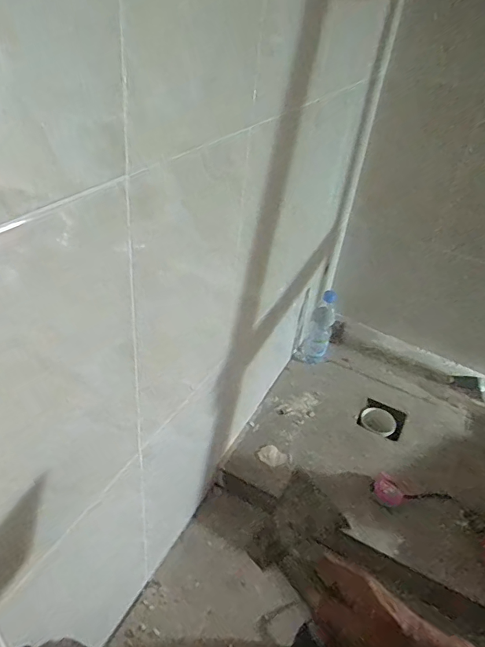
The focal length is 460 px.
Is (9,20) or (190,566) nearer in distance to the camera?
(9,20)

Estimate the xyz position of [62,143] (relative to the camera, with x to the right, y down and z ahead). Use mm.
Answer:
(-136, -136, 348)

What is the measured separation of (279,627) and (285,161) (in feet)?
2.780

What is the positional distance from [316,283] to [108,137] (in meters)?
0.944

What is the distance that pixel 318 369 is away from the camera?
1.304 meters

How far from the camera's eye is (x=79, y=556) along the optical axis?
32.18 inches

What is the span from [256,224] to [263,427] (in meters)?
0.575

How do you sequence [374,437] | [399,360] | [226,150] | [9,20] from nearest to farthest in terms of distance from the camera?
[9,20]
[226,150]
[374,437]
[399,360]

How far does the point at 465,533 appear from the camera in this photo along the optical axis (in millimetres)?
942

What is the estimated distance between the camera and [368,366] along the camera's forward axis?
4.488ft

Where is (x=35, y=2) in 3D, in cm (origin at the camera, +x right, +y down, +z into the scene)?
(-12.9, -20.0, 28.8)

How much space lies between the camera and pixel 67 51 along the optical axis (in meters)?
0.326

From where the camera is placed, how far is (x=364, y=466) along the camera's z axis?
1118 mm

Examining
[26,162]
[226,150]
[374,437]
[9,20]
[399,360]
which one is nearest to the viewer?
[9,20]

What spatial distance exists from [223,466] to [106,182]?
0.777 metres

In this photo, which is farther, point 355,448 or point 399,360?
point 399,360

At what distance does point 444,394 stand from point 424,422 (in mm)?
140

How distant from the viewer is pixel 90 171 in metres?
0.385

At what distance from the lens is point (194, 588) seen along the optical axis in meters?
0.903

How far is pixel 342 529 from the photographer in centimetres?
97.4

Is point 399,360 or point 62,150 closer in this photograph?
point 62,150

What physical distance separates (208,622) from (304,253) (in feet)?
2.588

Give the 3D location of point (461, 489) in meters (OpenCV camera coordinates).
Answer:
(0.528, 0.401, 1.117)
